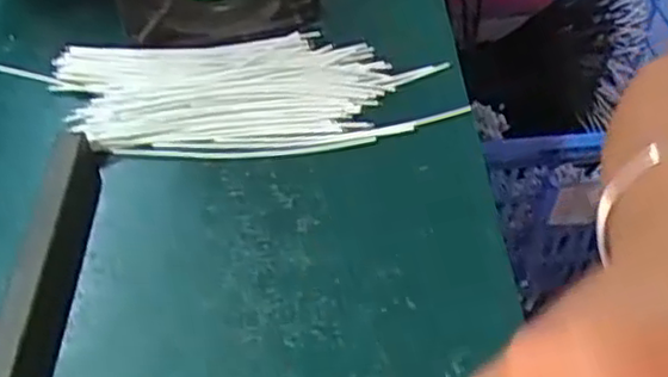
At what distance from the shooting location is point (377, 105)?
45.6cm

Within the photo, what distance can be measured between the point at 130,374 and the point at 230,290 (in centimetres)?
5.9

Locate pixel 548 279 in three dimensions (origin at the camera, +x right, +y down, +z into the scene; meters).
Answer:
(0.283, 0.121, 1.067)

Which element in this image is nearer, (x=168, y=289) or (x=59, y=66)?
(x=168, y=289)

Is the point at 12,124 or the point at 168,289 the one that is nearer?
the point at 168,289

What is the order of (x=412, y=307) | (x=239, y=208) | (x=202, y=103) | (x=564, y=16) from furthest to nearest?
(x=564, y=16) → (x=202, y=103) → (x=239, y=208) → (x=412, y=307)

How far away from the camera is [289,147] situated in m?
0.438

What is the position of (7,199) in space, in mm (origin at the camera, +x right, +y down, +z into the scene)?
(-167, 6, 414)

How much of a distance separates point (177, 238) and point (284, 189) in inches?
2.39

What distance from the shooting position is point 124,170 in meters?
0.435

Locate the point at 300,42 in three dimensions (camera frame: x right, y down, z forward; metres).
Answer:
(-0.021, -0.088, 0.490)

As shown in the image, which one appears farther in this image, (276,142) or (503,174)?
(503,174)

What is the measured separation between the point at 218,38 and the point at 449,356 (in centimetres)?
26.4

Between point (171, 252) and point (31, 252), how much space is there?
2.47 inches

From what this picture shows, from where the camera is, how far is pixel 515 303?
1.173 feet

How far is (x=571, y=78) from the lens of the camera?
133.1cm

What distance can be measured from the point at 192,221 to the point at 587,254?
2.407 ft

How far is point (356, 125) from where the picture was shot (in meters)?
0.444

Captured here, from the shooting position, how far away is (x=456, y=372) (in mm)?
336

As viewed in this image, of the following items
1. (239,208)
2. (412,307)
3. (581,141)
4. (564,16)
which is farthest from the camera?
(564,16)

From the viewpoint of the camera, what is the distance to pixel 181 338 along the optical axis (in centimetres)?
35.5

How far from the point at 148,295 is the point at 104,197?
7.5 centimetres

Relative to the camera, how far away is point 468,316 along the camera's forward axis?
0.354m
